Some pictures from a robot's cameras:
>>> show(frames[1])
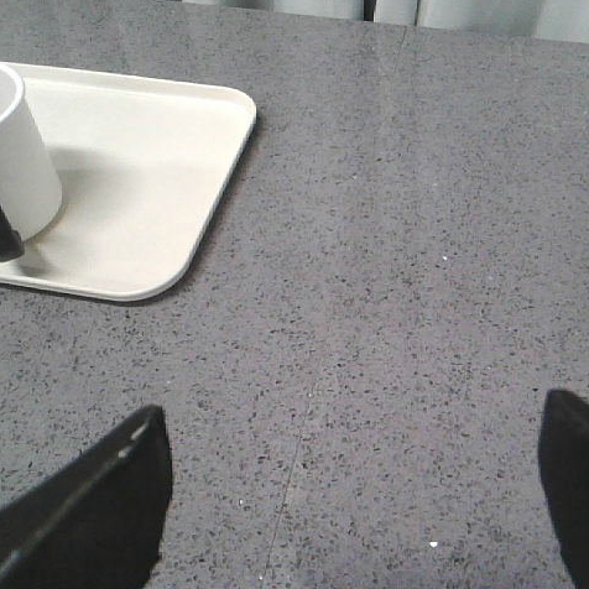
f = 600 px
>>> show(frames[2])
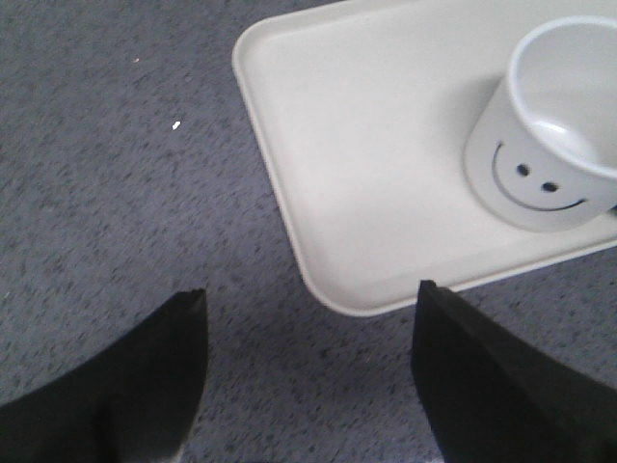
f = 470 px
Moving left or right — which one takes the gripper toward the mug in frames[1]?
Left.
